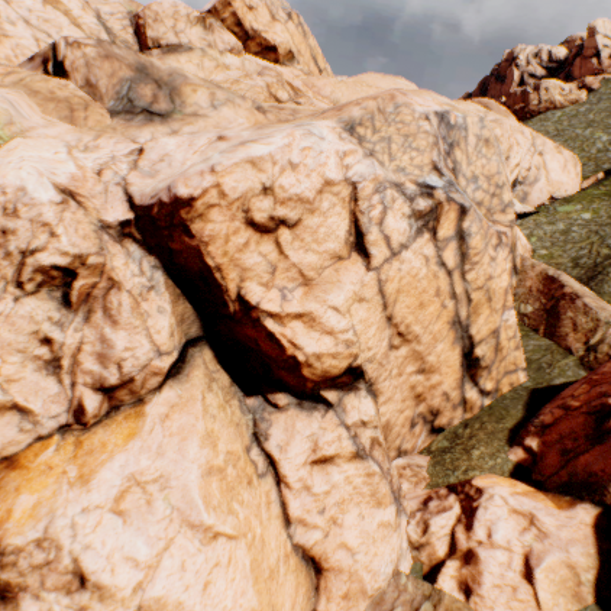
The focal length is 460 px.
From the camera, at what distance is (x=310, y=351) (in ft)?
53.1

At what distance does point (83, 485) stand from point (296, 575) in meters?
7.50

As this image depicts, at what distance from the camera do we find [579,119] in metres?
63.9

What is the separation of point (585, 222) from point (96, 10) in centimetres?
4041

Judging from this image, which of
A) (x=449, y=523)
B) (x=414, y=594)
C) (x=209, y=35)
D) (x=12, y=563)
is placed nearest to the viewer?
(x=12, y=563)

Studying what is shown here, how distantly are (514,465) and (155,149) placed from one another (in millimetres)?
20964

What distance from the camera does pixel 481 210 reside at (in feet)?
73.0

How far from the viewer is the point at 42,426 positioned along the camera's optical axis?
1542cm

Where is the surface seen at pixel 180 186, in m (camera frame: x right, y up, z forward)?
(-3.94, 3.80, 14.91)

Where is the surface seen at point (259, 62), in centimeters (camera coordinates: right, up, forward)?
(-321, 1742, 3338)

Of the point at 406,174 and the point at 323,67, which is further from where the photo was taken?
the point at 323,67

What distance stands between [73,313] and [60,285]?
973 mm

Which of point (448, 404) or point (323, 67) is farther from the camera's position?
point (323, 67)

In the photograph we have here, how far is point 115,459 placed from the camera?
46.5 feet

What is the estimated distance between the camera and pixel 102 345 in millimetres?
15414

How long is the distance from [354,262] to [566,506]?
12.1 metres

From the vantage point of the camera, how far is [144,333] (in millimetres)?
15585

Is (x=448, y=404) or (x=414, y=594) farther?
(x=448, y=404)

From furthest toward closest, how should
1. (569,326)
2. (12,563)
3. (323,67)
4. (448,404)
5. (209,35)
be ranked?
(323,67) → (209,35) → (569,326) → (448,404) → (12,563)

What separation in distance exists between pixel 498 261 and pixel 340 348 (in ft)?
32.6

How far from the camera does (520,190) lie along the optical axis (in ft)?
131

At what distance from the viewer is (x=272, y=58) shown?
3854cm

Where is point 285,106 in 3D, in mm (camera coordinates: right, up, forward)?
(-1019, 10895, 25369)
